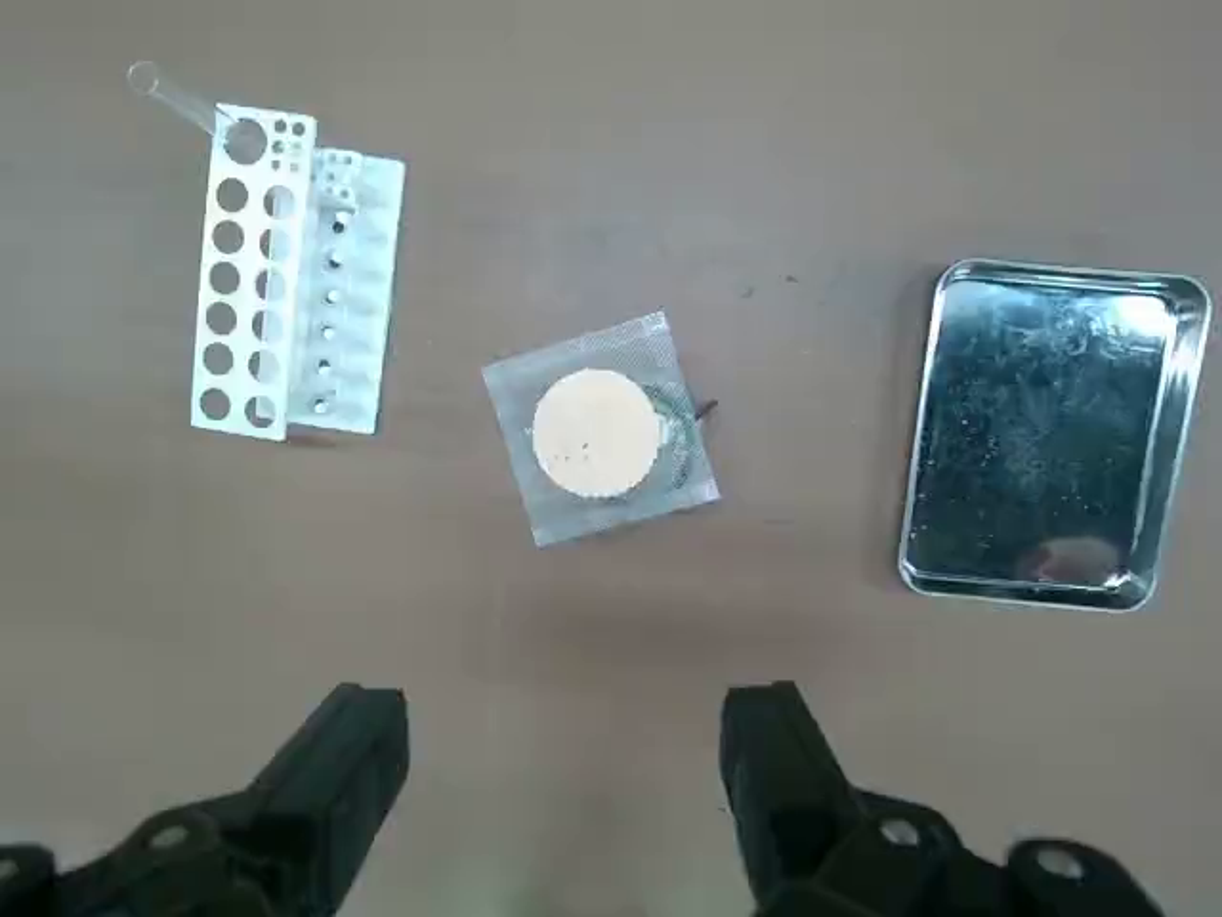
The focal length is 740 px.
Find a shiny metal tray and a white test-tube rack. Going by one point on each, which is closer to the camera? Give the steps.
Shiny metal tray: pixel (1051, 430), depth ≈ 58.4 cm
White test-tube rack: pixel (289, 270), depth ≈ 50.6 cm
Comparison: 50.6 < 58.4
Closer: white test-tube rack
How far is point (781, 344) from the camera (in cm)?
58.8
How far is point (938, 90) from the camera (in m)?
0.555
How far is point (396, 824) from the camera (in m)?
0.664
